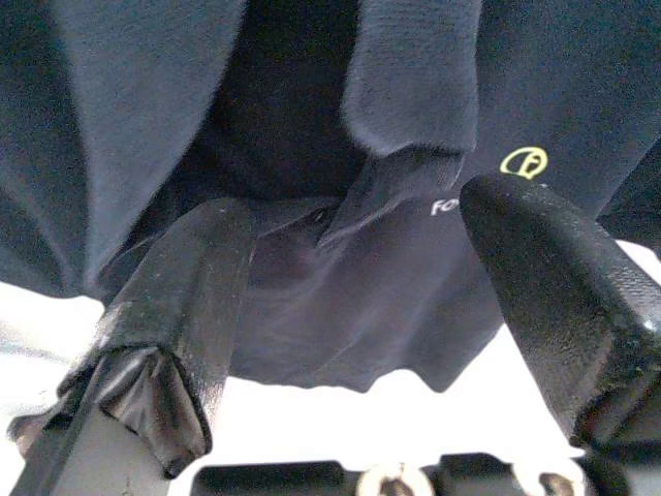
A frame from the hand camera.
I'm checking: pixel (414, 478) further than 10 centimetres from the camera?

no

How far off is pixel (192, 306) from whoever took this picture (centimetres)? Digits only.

6.1

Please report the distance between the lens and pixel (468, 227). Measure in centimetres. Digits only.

10.2

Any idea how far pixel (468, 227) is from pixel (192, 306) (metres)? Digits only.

0.069

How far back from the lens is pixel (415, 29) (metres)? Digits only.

0.090

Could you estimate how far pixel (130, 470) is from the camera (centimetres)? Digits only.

6.2

